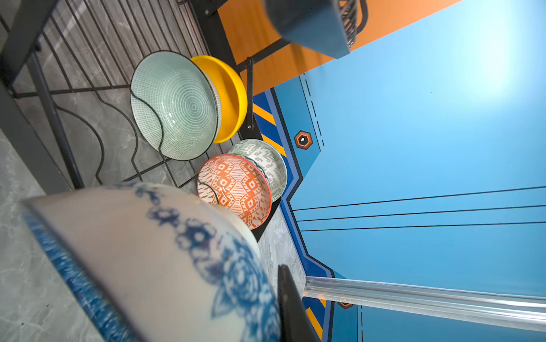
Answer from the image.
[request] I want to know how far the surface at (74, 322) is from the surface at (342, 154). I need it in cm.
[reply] 47.6
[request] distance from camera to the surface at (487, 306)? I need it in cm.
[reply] 43.8
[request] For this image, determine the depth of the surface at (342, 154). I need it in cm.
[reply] 45.2
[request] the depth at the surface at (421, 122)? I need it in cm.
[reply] 37.0
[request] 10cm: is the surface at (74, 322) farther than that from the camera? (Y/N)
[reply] Y.
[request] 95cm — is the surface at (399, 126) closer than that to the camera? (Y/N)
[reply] Y.
